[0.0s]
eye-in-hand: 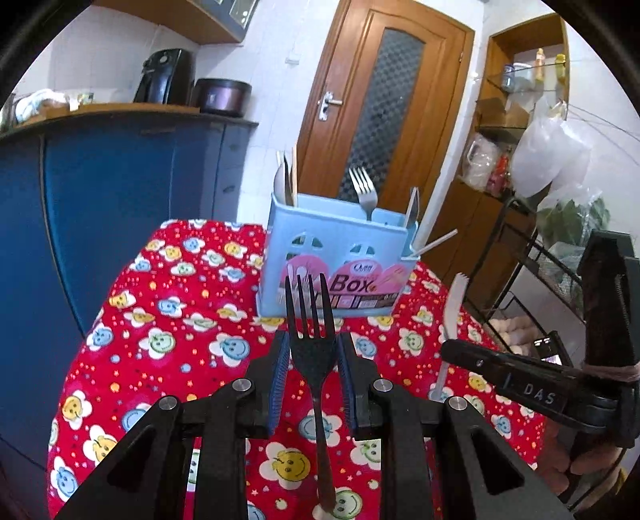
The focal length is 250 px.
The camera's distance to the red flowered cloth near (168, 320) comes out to 23.3cm.
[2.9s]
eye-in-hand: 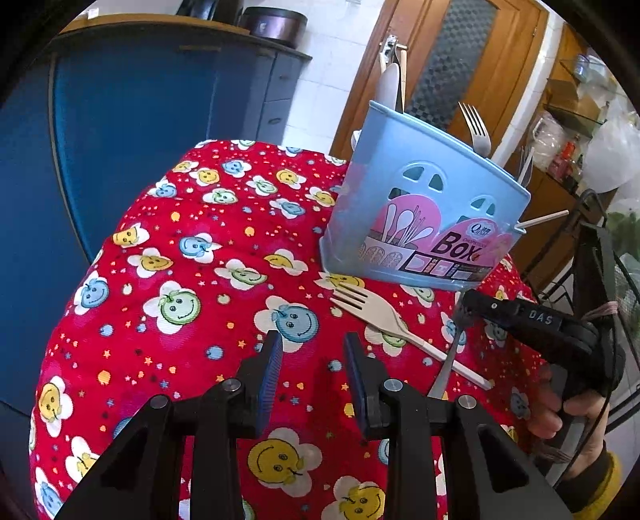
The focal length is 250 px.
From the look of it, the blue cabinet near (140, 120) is 33.1cm from the camera.
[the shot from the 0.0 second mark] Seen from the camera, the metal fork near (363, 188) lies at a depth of 29.8cm.
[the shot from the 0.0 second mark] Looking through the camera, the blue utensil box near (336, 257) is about 25.4cm away.
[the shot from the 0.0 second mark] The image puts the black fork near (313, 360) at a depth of 11.5cm.
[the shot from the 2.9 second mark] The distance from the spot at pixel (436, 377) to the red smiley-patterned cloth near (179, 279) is 19.7cm.
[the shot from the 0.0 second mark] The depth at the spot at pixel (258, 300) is 30.8cm.
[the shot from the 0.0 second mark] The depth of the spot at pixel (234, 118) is 92.1cm.
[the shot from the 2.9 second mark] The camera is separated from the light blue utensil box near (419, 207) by 15.3cm.
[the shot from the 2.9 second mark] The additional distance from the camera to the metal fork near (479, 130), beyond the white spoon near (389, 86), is 4.6cm.
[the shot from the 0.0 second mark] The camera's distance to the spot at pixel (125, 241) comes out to 51.7cm.
